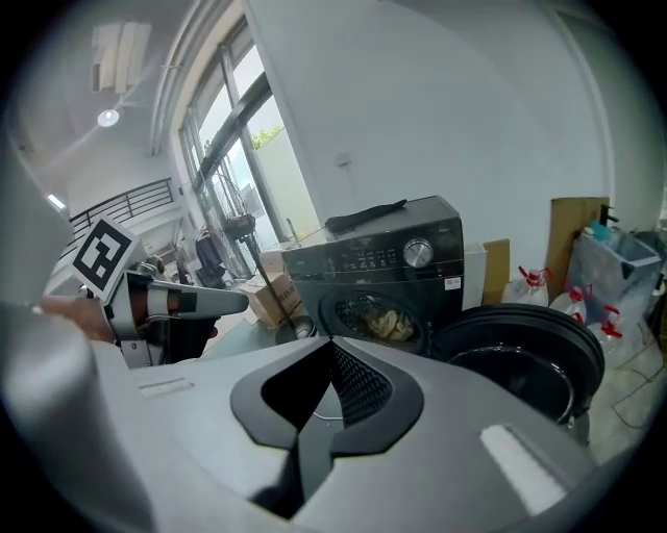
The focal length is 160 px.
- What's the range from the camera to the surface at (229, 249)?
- It's roughly 304.6 centimeters from the lens.
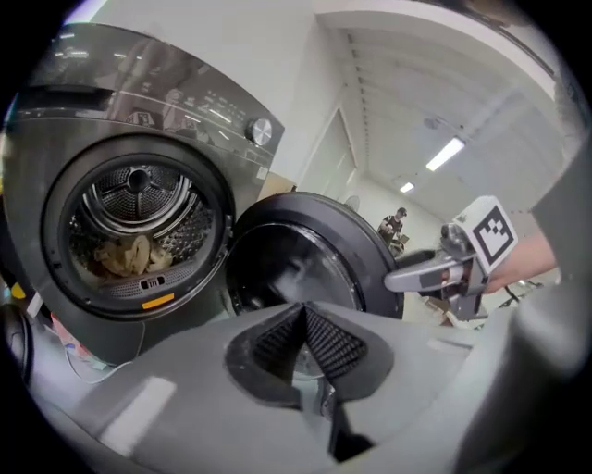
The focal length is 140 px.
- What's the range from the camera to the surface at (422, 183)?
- It's roughly 279.0 centimeters from the lens.
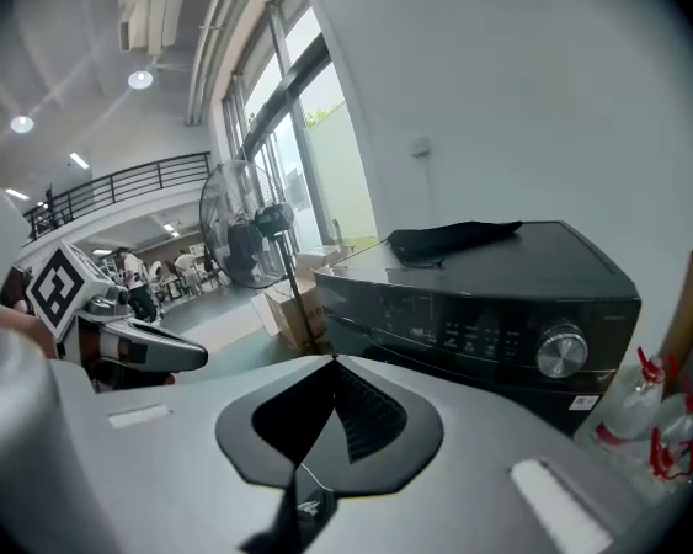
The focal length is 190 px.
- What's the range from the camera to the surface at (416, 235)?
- It's roughly 46.6 centimeters from the lens.
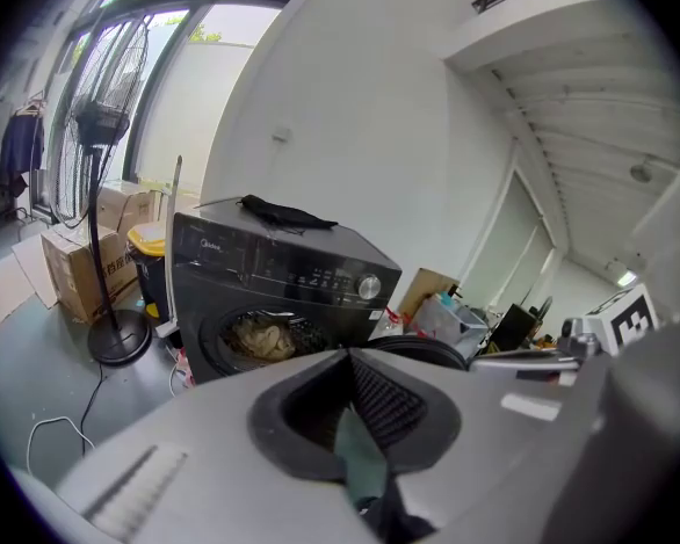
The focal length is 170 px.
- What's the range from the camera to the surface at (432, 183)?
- It's roughly 110.3 centimeters from the lens.
